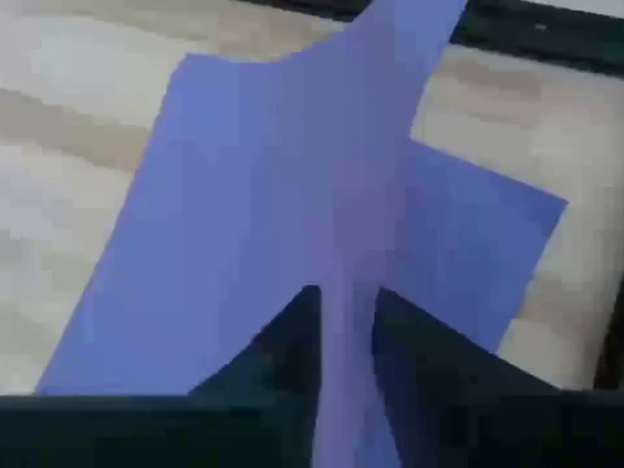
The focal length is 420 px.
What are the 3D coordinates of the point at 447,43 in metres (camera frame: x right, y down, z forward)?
(0.078, -0.110, 0.242)

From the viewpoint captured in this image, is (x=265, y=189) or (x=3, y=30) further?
(x=3, y=30)

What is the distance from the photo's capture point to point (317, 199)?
239 mm

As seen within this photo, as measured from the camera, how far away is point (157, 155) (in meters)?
0.26

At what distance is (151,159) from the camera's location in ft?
0.86

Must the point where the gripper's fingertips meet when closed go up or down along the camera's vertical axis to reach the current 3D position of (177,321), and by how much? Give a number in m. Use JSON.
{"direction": "down", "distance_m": 0.032}

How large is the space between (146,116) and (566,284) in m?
0.26

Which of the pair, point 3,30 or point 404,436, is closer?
point 404,436

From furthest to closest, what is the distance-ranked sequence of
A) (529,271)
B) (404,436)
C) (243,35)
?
(243,35) → (529,271) → (404,436)

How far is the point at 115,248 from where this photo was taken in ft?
0.85

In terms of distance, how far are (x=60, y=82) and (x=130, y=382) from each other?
0.20 metres

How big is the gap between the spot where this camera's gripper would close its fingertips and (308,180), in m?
0.14

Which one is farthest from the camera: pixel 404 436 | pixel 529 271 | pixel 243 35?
pixel 243 35

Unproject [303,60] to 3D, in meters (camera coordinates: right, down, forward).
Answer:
(-0.005, -0.104, 0.253)

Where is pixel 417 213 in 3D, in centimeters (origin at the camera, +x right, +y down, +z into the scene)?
(5.8, -1.1, 23.0)

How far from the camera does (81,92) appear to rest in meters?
0.28

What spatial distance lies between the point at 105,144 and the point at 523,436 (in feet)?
0.94

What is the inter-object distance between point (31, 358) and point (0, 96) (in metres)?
0.18

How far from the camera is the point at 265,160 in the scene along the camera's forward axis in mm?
246

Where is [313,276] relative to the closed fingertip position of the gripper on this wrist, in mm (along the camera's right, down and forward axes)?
(-10, 4, 125)

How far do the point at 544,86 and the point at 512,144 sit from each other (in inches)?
1.48

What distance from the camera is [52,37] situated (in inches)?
11.35

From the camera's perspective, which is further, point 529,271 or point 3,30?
point 3,30

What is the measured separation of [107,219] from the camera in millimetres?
265

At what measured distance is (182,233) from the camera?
0.25 metres

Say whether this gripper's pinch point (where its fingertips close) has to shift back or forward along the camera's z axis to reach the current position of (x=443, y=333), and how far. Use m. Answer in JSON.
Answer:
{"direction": "back", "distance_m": 0.031}

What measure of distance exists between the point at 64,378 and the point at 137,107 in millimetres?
175
